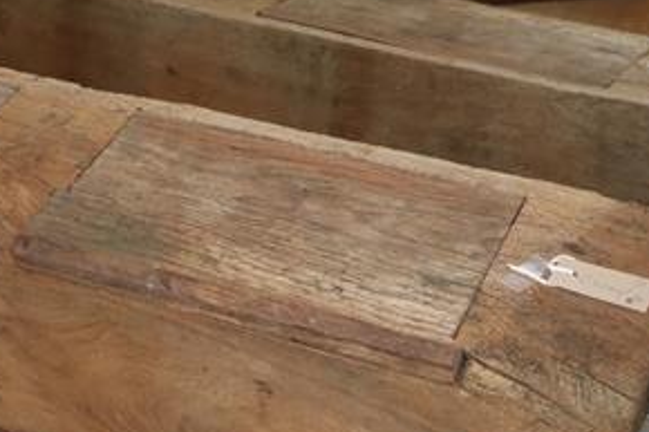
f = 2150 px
Operator: What's the camera depth reading for the paper price tag? (in metres) A rough figure will do. Answer in JSON.
Robot: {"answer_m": 1.5}
Operator: How far does the camera sit from the sliding wooden lid at 280,240? (in metres) A rough figure will do. Answer in JSON.
Robot: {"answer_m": 1.5}
Operator: What is the longest measurement of the sliding wooden lid at 280,240? (in metres) A rough figure will do. Answer in JSON.
Robot: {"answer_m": 0.3}
